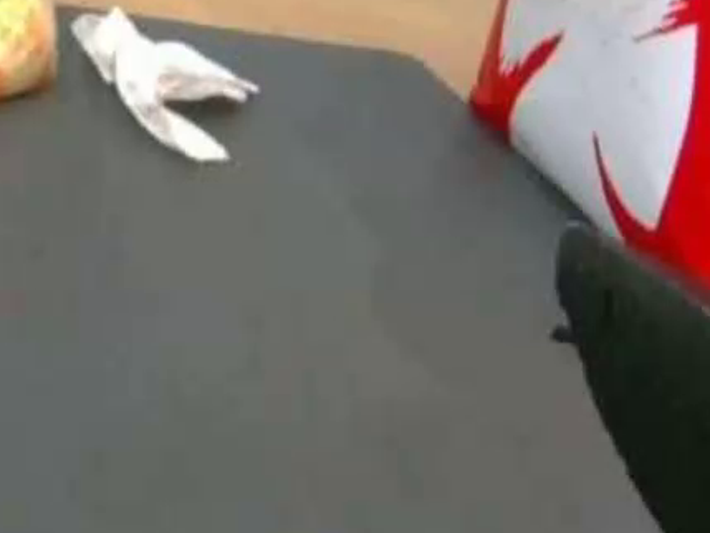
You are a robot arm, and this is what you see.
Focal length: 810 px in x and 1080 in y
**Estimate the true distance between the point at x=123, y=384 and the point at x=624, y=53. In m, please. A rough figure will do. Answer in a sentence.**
I get 0.28 m.

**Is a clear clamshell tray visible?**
No

